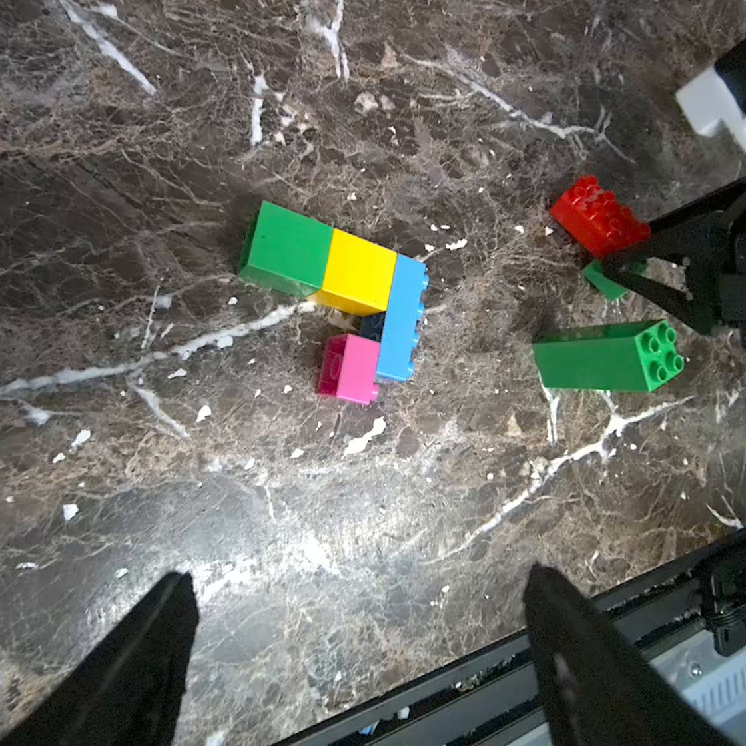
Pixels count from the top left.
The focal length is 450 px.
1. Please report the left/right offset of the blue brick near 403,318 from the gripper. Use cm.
2.7cm right
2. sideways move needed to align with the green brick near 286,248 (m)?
0.033m left
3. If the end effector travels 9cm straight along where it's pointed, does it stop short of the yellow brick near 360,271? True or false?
True
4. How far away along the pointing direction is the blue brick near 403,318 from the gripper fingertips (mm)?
Around 159mm
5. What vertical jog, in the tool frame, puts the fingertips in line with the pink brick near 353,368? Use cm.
3.0cm down
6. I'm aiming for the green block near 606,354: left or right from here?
Right
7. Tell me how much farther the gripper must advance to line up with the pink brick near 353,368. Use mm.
Around 136mm
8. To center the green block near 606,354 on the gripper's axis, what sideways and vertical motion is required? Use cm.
15.3cm right / 4.4cm down
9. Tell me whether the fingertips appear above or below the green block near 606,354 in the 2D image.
Below
